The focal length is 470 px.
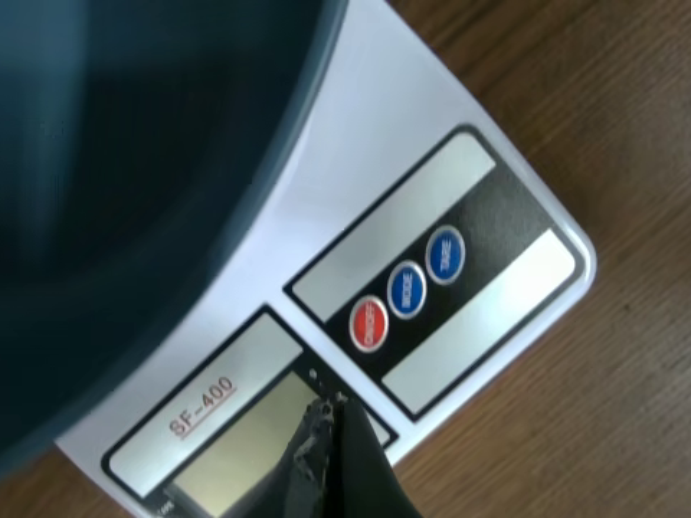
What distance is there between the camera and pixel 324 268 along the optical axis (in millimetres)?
129

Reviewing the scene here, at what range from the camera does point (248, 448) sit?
135 millimetres

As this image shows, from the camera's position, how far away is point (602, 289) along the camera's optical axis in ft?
0.488

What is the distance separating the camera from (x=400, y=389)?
0.135 metres

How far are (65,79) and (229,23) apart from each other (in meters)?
0.045

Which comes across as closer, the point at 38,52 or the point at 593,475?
the point at 38,52

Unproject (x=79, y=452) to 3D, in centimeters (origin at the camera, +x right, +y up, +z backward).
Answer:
(-7.6, -5.6, -13.3)

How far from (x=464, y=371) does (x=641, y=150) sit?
0.090 m

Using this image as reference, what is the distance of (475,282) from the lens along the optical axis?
0.132m

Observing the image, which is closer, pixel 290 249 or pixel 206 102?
pixel 206 102

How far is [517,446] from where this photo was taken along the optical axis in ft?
0.499

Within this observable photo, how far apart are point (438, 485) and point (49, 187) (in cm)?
14.4

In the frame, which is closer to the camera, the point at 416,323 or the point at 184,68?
the point at 184,68

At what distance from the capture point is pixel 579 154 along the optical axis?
0.480ft

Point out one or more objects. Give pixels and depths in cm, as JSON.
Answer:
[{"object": "red button", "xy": [369, 324], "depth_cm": 13.2}, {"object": "grey display", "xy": [245, 453], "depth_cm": 13.6}, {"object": "bowl", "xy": [72, 173], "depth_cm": 11.3}]

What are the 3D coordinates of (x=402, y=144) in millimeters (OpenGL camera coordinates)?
(15, 31, -126)

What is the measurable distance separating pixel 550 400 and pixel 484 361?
35 mm

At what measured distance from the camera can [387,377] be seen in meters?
0.134
